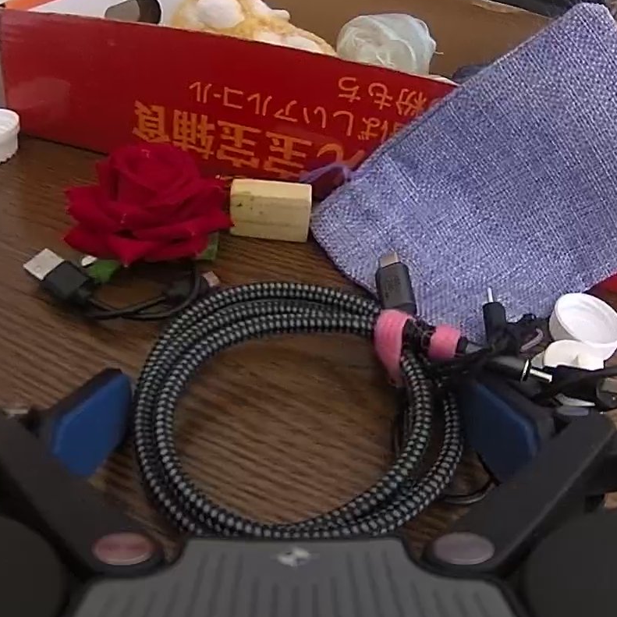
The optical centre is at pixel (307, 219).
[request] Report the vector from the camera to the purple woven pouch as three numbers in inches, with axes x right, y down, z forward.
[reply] (3.3, -1.0, 8.4)
